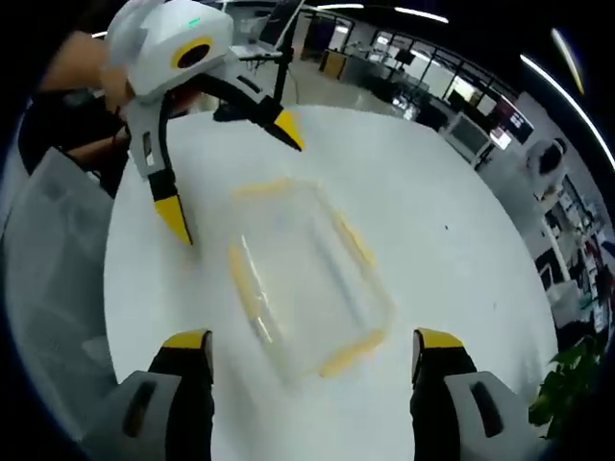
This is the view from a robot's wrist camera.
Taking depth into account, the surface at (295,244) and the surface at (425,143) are 68.3 centimeters apart.
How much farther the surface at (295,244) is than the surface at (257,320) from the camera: 6.2 centimeters.
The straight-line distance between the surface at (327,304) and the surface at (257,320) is 8.0 centimeters.
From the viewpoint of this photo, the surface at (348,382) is 17.5 centimeters away.
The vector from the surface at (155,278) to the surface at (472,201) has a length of 76.6 centimeters.
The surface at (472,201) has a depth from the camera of 48.1 centimeters.
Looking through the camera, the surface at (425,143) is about 62.3 centimeters away.
